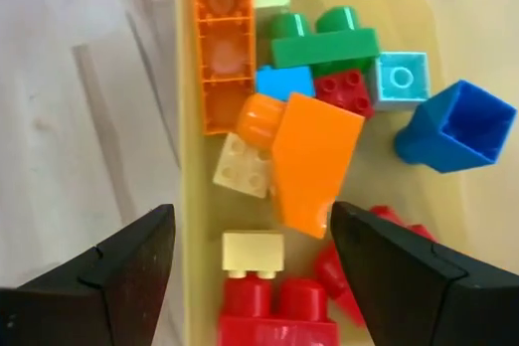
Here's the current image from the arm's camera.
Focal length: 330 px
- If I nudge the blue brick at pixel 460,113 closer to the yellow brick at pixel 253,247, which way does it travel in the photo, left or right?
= left
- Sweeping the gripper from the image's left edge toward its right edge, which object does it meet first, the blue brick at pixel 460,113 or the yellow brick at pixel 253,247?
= the yellow brick
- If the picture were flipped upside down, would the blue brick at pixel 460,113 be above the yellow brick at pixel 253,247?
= no
